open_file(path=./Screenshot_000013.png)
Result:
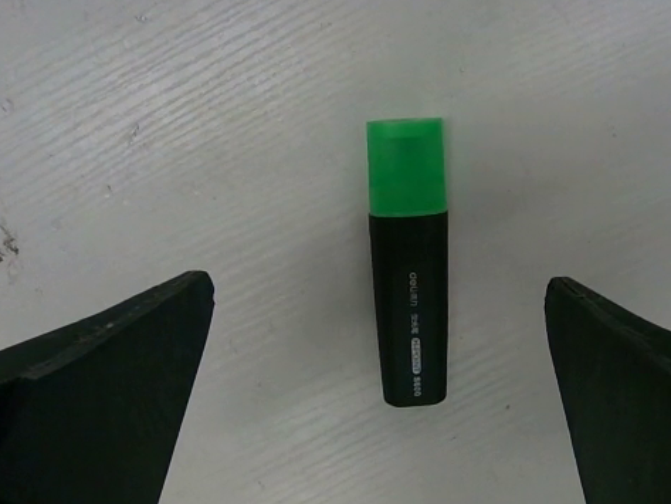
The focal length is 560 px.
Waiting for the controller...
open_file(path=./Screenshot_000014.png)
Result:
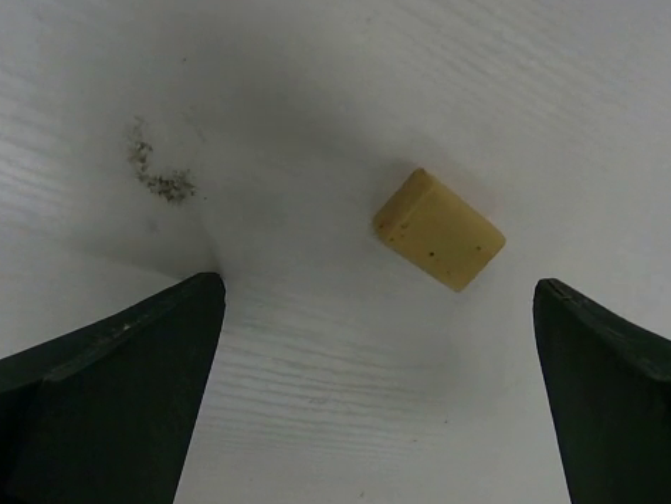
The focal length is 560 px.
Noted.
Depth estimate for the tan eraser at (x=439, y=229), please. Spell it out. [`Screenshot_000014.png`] Fifteen centimetres
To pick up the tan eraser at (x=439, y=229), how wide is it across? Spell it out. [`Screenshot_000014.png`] Two centimetres
